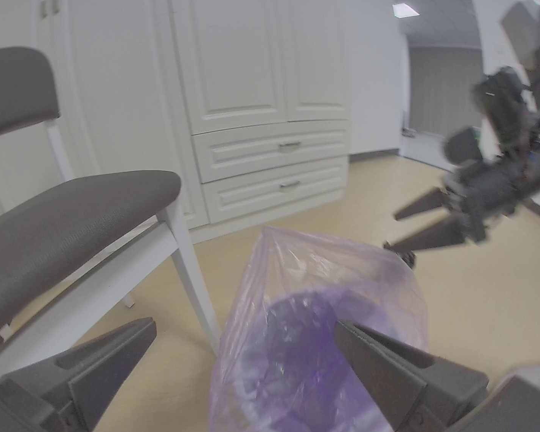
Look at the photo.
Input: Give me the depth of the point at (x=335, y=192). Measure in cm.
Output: roughly 110.6 centimetres
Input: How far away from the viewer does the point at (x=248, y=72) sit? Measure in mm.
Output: roughly 627 millimetres
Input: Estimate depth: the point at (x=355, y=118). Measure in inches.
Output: roughly 65.6 inches
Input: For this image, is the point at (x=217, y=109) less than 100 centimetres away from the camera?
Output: yep
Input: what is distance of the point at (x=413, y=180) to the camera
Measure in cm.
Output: roughly 143.9 centimetres
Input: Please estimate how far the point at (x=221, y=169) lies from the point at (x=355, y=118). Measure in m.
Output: roughly 1.532 metres
